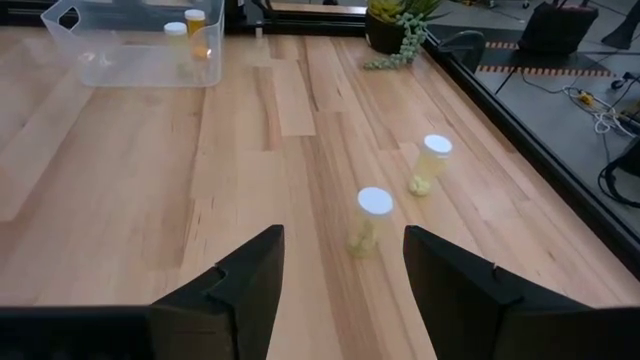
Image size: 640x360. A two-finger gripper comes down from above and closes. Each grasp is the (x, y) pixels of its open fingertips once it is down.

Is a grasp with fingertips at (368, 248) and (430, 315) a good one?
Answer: No

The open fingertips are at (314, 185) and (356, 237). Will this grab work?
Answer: No

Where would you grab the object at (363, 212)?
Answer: [[338, 215], [396, 235]]

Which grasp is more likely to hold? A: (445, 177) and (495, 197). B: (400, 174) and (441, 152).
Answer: B

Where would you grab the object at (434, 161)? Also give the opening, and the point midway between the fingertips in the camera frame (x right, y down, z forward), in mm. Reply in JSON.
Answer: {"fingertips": [[405, 158], [451, 177]], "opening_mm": 47, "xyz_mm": [106, -15, 318]}

